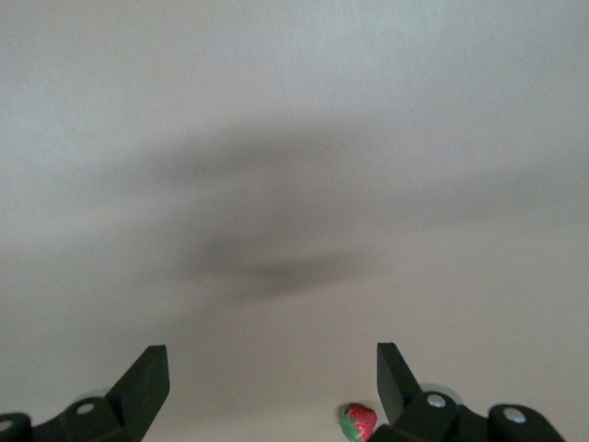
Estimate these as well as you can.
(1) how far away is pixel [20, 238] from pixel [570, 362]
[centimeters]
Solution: The distance from pixel [570, 362] to pixel [20, 238] is 49.3 cm.
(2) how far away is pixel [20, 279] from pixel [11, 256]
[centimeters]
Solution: The distance from pixel [11, 256] to pixel [20, 279] is 2.3 cm.
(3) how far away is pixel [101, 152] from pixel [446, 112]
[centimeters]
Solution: The distance from pixel [446, 112] to pixel [101, 152] is 25.5 cm.
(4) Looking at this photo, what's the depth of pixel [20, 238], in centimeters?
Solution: Pixel [20, 238] is at a depth of 29.7 cm.
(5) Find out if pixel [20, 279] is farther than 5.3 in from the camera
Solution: Yes
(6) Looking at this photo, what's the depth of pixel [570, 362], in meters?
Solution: Pixel [570, 362] is at a depth of 0.319 m.
